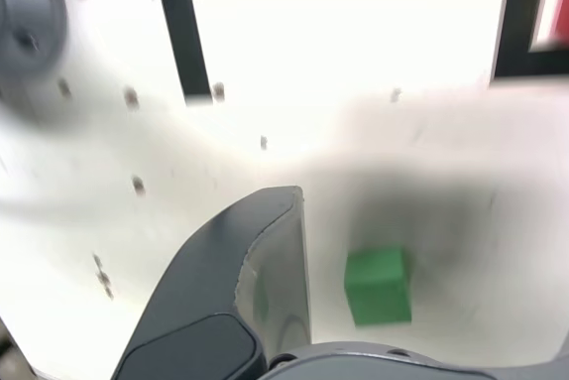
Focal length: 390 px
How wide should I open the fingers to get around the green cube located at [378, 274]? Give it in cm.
4.3 centimeters
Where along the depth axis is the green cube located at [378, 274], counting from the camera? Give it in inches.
10.5 inches
